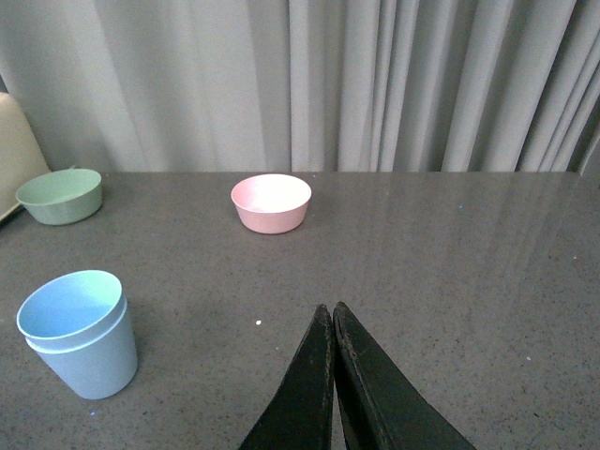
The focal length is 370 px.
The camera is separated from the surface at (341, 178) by 70.0 cm.
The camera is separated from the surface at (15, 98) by 64.2 cm.
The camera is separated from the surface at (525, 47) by 60.1 cm.
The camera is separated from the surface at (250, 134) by 68.5 cm.
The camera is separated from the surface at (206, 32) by 58.5 cm.
